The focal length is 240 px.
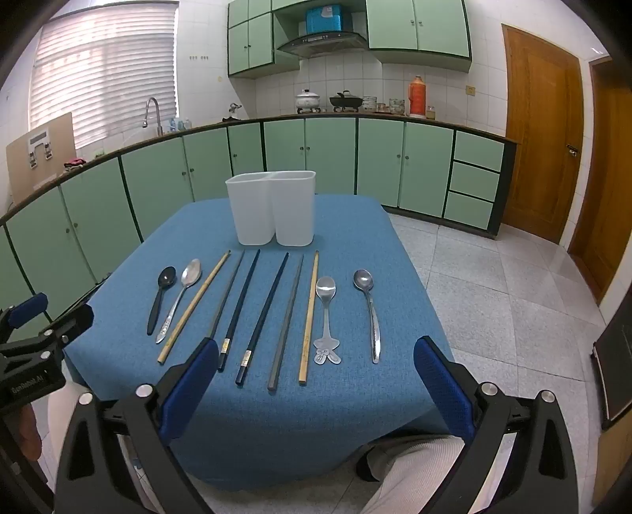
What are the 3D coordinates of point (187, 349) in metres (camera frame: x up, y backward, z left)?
(-0.093, -0.242, 0.149)

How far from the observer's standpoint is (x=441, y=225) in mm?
1676

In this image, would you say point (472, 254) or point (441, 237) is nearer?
point (472, 254)

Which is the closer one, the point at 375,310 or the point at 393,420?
the point at 393,420

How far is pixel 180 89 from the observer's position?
1516 millimetres

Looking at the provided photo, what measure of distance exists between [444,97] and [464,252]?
1403mm

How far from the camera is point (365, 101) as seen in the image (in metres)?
1.537

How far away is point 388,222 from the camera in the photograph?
51.1 cm

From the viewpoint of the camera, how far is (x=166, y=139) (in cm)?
121.8

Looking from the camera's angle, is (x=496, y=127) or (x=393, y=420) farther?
(x=496, y=127)

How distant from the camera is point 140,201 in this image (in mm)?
1219

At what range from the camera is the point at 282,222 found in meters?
0.403

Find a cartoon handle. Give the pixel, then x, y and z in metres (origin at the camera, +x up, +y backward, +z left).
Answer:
(326,316), at (-0.056, -0.287, -0.012)

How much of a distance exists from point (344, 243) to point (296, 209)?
10.8 centimetres

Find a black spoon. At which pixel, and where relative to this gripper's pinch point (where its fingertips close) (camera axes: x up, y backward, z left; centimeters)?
(160,296), offset (-0.4, -17.5, 23.1)

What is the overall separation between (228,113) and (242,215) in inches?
97.14

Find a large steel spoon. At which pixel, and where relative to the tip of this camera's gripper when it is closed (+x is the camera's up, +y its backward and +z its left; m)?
(191, 273), offset (0.030, -0.215, 0.195)

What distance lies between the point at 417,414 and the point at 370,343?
94 mm

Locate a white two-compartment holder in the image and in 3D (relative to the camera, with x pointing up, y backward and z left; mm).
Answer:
(272, 209), at (101, -400, 73)

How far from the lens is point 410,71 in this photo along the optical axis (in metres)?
1.499

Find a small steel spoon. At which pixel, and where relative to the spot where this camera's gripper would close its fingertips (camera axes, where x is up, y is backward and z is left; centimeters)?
(369, 312), offset (-1.5, -15.4, -6.3)

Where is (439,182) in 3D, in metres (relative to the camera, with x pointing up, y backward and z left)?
(0.624, -1.511, -0.895)

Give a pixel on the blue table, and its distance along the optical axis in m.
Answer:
(355, 253), 0.402 m
